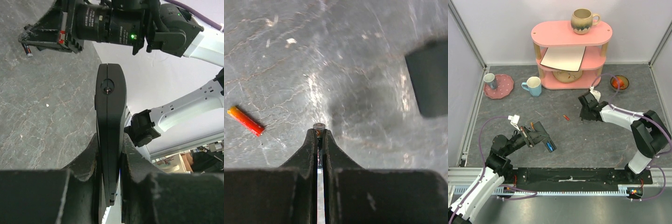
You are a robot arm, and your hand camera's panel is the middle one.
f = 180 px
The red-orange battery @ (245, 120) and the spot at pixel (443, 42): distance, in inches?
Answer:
7.5 inches
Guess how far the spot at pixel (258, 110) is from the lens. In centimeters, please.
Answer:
18.9 centimeters
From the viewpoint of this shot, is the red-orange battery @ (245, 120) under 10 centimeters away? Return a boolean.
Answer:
False
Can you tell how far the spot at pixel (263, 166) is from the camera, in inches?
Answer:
8.4 inches
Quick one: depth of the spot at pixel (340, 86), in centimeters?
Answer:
16.7 centimeters
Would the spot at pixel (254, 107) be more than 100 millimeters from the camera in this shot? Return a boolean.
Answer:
True
